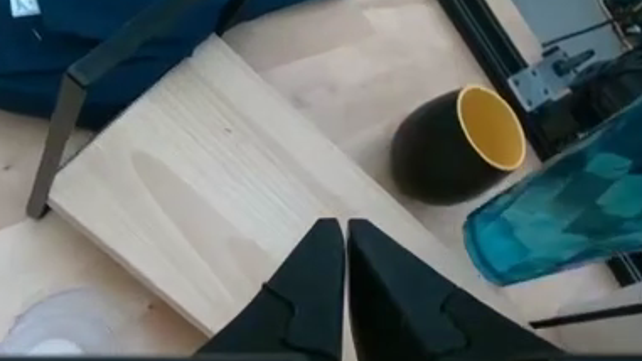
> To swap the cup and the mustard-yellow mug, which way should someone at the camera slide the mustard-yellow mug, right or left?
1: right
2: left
1
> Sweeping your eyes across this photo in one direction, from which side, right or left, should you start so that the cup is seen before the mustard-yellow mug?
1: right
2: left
1
